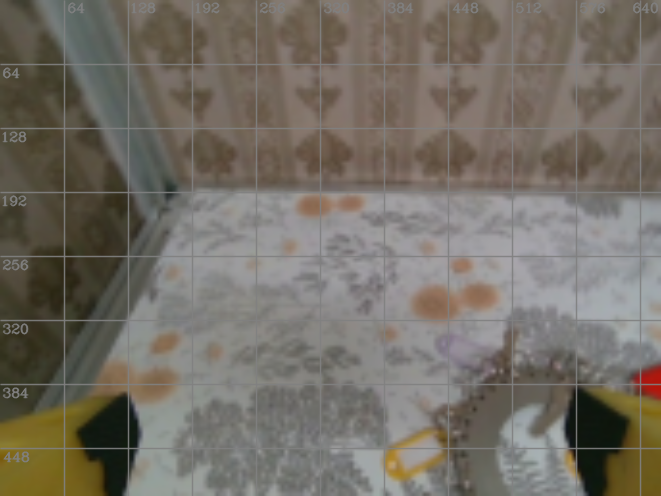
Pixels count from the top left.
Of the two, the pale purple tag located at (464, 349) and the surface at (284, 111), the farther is the surface at (284, 111).
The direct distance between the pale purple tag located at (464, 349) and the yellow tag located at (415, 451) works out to 9 centimeters.
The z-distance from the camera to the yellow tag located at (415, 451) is 30 centimeters.
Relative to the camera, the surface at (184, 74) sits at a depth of 48 centimeters.
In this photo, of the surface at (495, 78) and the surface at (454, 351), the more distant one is the surface at (495, 78).
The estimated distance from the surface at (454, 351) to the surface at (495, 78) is 28 centimeters.
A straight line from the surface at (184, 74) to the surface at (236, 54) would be 7 centimeters long.
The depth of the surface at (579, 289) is 39 centimeters.
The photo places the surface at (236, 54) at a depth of 45 centimeters.
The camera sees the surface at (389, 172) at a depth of 53 centimeters.
